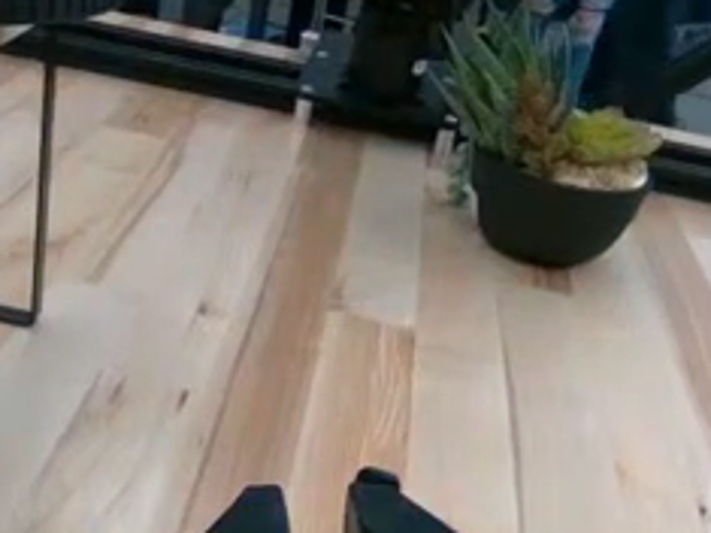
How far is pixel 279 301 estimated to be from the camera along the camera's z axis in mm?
499

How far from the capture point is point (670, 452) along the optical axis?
17.80 inches

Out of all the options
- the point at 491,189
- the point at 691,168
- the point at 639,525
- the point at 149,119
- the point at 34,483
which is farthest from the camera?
the point at 691,168

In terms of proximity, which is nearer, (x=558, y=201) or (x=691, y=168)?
(x=558, y=201)

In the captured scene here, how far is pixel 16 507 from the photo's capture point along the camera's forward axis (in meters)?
0.33

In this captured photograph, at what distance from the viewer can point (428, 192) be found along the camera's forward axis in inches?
26.80

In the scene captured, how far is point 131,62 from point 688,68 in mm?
418

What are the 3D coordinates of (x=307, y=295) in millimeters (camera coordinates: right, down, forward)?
(-26, 15, 512)

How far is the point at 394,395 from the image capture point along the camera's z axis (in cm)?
44.5

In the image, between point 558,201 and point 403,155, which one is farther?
point 403,155

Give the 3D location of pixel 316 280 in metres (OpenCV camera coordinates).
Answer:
(-0.022, 0.008, 0.529)

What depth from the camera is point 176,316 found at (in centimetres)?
46.4

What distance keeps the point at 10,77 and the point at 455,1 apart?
325mm

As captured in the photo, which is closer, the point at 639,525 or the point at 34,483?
the point at 34,483

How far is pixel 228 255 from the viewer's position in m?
0.53

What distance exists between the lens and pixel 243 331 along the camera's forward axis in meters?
0.47

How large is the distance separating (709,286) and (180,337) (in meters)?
0.35

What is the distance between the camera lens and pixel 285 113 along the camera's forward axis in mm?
775

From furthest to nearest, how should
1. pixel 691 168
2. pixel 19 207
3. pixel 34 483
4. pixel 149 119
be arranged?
pixel 691 168 > pixel 149 119 > pixel 19 207 > pixel 34 483

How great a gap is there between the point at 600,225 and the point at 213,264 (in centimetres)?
22.9

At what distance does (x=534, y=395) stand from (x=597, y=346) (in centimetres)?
7.3

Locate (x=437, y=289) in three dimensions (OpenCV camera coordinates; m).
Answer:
(0.043, 0.013, 0.552)

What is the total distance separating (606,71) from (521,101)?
20.5 cm
